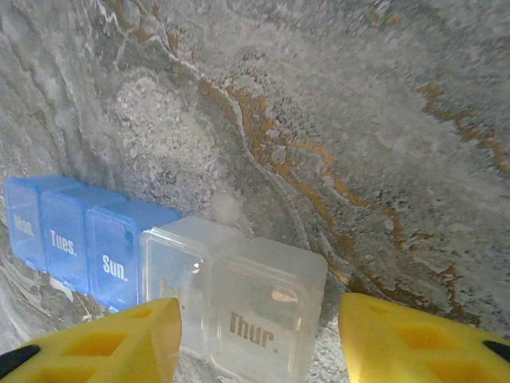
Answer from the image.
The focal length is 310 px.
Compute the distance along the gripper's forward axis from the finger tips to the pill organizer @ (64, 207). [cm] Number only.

3.4

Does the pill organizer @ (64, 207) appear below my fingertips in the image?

no

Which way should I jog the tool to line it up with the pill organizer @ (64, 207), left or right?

left

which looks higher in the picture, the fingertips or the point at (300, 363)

the fingertips

